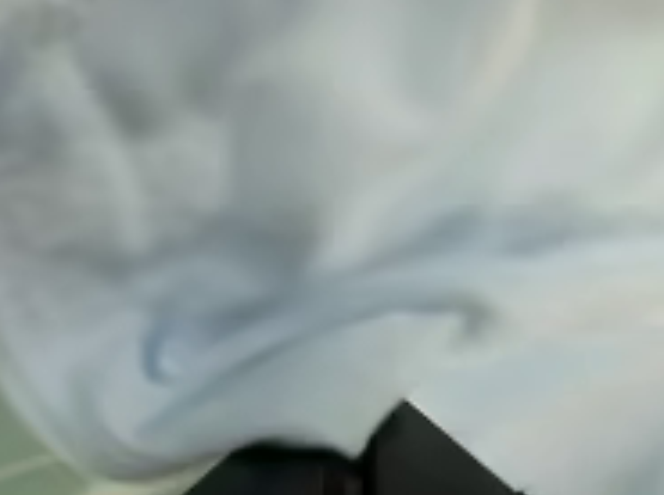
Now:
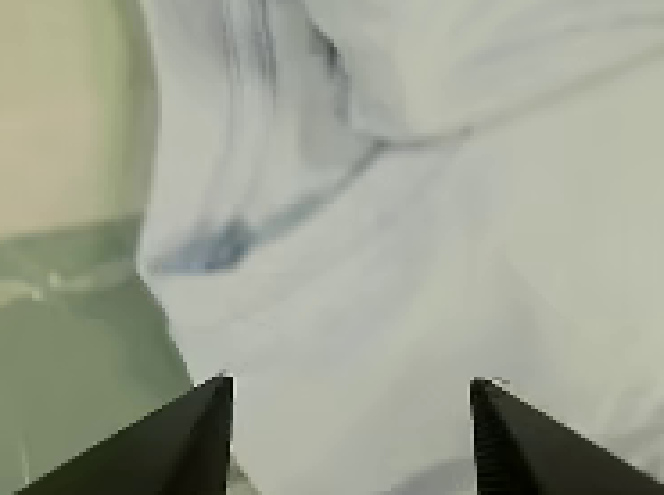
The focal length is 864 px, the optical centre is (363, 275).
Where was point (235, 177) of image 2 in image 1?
out of view
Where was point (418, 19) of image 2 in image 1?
out of view
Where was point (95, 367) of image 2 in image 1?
out of view
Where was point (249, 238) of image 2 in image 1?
out of view
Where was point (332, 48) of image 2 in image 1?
out of view
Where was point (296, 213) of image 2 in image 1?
out of view
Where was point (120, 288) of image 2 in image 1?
out of view
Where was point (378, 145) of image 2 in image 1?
out of view
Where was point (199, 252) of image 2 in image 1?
out of view
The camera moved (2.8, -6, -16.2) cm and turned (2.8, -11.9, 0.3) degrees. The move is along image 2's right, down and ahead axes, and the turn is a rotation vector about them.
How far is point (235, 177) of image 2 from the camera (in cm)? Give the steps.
Match in image 1: out of view, so can't triangulate
Depth ~ 25.2 cm
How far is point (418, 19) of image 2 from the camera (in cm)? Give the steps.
Match in image 1: out of view, so can't triangulate
Depth ~ 25.1 cm
